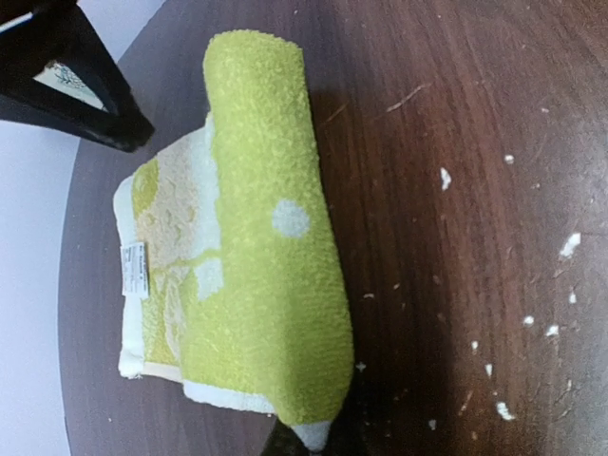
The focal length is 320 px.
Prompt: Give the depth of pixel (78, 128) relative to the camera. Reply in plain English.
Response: It's 8.6 cm away.

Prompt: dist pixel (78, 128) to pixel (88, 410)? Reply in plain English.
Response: The distance is about 33.9 cm.

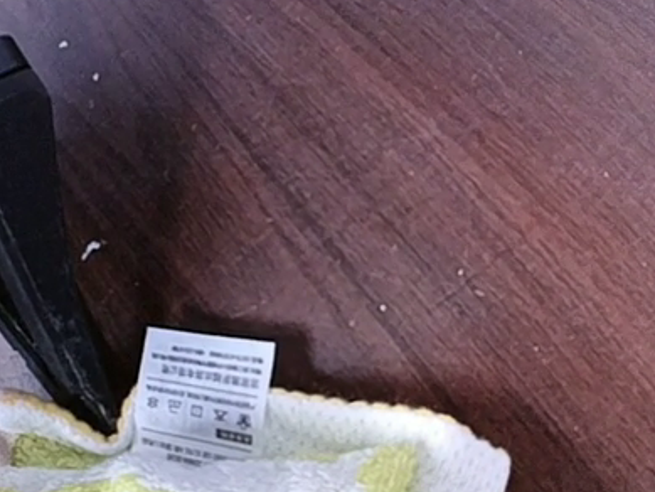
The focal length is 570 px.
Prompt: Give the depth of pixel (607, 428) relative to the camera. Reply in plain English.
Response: It's 9.4 cm away.

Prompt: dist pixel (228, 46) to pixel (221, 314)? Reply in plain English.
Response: The distance is about 6.5 cm.

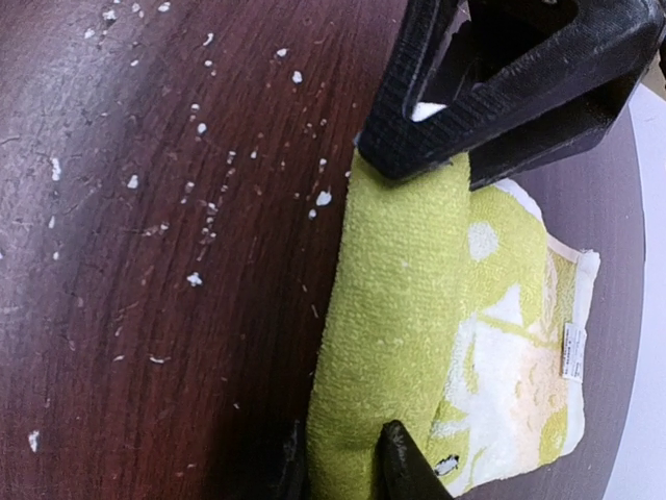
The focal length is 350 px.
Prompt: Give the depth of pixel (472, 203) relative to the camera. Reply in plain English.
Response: It's 12.4 cm away.

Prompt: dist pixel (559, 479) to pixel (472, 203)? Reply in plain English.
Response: The distance is about 25.2 cm.

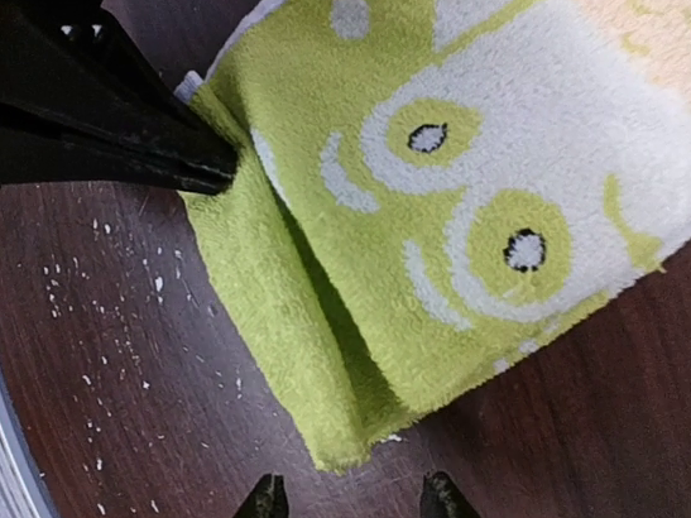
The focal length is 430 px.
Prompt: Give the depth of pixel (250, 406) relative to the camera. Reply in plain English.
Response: It's 13.9 cm away.

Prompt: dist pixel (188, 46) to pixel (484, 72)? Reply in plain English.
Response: The distance is about 11.5 cm.

